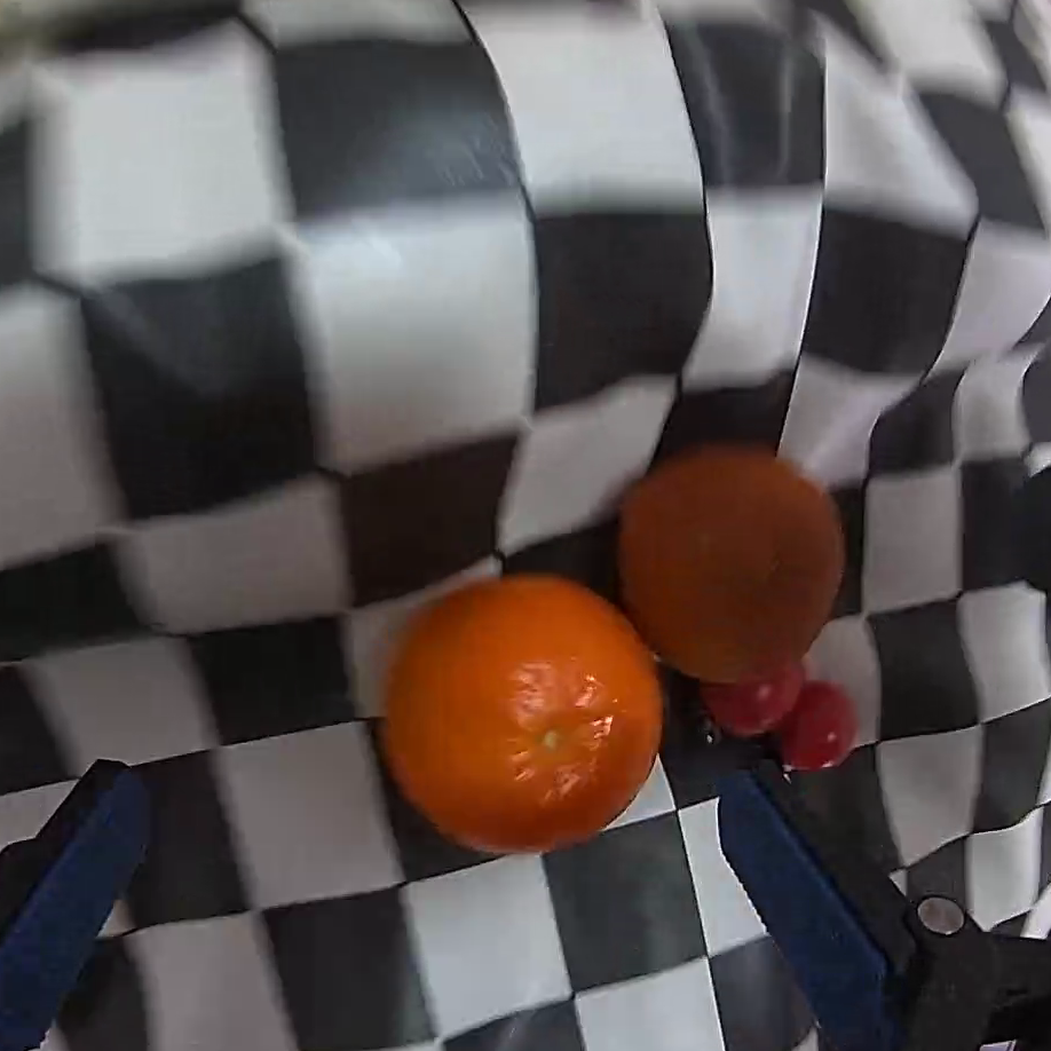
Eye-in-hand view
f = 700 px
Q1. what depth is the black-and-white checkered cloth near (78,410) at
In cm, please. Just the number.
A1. 10.1

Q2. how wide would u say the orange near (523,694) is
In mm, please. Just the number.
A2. 59

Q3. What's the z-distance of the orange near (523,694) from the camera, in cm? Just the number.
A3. 13.3

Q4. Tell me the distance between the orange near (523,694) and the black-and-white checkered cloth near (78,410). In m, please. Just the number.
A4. 0.095

